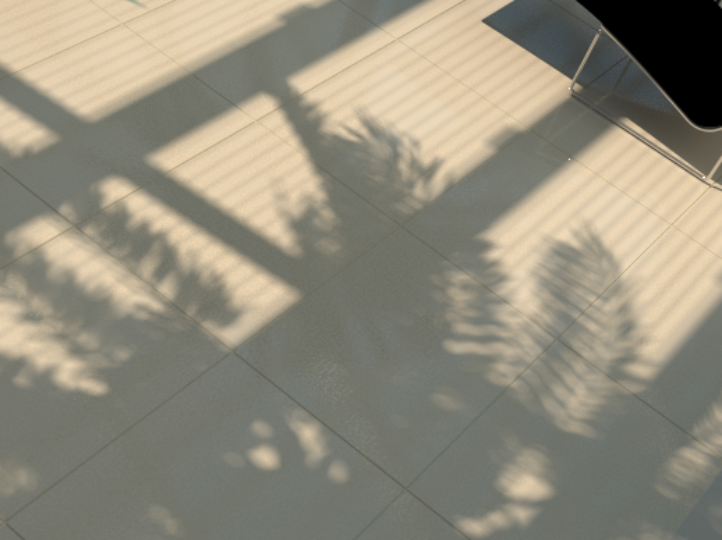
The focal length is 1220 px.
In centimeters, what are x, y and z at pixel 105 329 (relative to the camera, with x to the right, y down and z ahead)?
(-93, 21, 437)

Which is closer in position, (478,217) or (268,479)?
(268,479)

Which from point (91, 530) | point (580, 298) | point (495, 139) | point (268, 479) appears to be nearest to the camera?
point (91, 530)

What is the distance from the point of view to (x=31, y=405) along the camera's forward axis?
4.02 metres

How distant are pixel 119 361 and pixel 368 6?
287cm

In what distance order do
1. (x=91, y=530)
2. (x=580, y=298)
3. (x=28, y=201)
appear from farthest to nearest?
(x=580, y=298) > (x=28, y=201) > (x=91, y=530)

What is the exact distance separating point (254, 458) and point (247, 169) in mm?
1538

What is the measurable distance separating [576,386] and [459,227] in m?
0.92

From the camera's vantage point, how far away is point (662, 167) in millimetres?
6173

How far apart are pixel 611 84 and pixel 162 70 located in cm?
241

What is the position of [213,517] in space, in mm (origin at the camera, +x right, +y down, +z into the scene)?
(-483, 813, 3923)

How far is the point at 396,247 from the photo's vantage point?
517 centimetres

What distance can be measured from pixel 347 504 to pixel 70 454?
0.96 meters

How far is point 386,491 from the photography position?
4217 millimetres

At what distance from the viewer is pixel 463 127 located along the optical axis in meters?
5.92

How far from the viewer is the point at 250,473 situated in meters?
4.10

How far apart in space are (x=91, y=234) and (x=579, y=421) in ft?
6.63

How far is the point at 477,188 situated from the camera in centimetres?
562

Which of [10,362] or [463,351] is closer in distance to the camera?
[10,362]

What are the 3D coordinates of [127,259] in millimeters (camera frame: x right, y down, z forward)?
(-896, -39, 4652)

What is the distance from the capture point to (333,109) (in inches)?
225

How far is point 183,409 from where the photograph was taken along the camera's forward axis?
4207mm

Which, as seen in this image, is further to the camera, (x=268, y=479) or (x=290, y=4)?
(x=290, y=4)
